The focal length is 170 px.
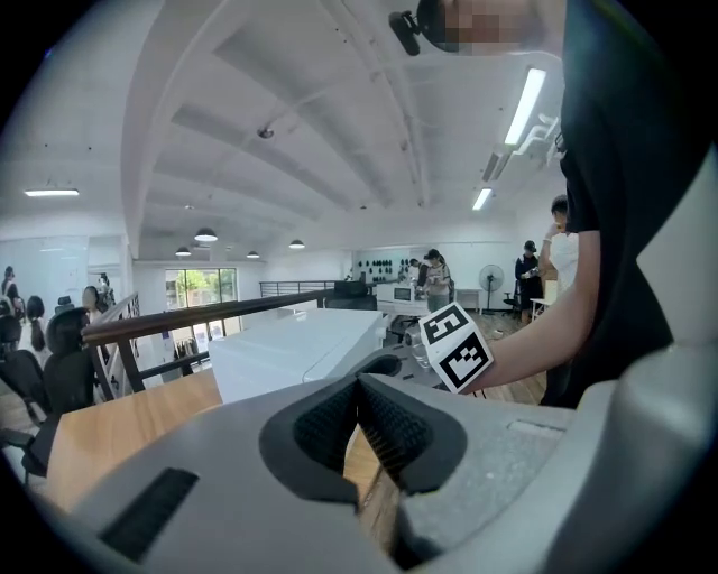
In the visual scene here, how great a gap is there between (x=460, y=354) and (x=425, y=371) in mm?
49

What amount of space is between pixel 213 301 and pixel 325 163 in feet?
20.162

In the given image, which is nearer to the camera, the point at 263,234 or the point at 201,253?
the point at 201,253

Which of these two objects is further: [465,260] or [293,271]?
[293,271]

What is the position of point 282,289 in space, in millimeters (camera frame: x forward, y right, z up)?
(6158, -2912, -61)

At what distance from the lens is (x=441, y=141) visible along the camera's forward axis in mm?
2304

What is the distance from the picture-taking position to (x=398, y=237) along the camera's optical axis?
5319 mm

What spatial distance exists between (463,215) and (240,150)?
6063 millimetres

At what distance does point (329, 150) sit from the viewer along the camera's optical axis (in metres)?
2.827

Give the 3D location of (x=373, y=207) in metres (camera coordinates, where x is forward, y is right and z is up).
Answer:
(5.455, 0.498, 2.746)

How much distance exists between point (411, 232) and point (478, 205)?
7.115ft

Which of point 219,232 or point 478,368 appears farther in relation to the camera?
point 219,232

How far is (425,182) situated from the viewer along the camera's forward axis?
3.592 metres

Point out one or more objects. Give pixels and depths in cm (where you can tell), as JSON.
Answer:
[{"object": "standing fan", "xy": [491, 278], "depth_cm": 446.5}, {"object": "white vaulted ceiling", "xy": [281, 112]}, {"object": "dark railing", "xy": [201, 317], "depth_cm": 66.4}]

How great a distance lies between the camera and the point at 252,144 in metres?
2.277

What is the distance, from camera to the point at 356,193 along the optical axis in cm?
475.0

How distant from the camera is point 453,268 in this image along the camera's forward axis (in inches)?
193.60

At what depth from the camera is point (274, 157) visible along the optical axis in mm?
2793
